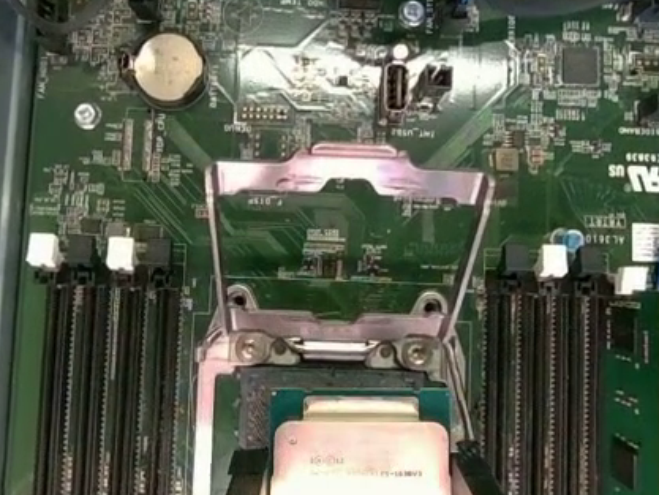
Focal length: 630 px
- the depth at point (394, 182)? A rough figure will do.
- ~13 centimeters
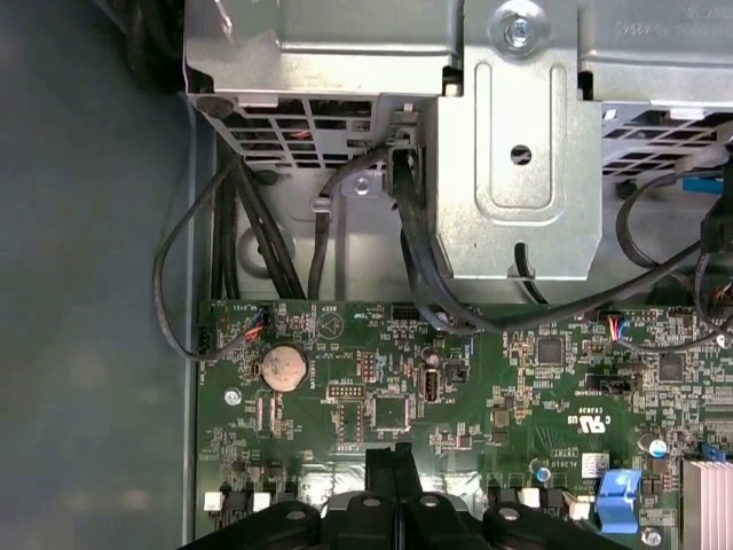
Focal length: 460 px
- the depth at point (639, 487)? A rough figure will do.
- ~21 centimeters
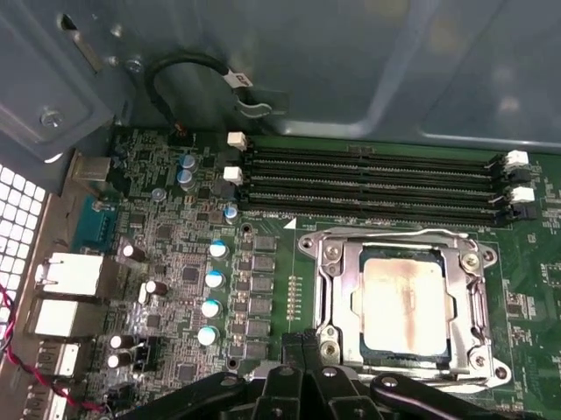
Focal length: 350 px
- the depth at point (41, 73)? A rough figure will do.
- ~11 centimeters
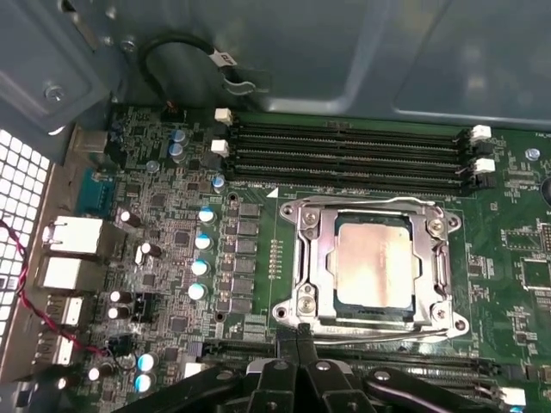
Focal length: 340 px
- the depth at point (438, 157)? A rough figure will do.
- ~20 centimeters
